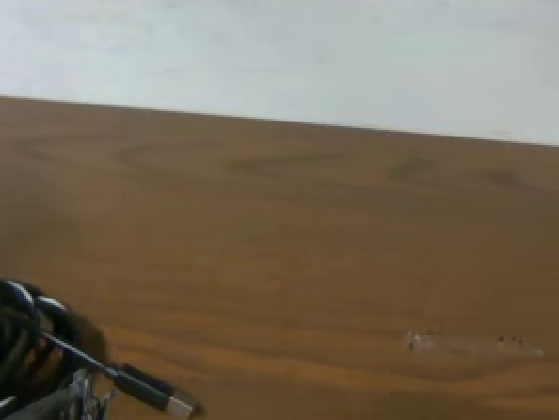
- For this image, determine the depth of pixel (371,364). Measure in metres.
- 0.336 metres
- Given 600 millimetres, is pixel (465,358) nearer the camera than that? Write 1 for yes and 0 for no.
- 1
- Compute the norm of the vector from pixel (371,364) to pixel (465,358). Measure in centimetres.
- 5.4 centimetres
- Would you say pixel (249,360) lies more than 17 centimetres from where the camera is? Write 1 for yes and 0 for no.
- 1
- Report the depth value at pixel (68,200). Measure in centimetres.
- 49.4 centimetres
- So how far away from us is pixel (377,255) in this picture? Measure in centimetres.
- 42.7 centimetres
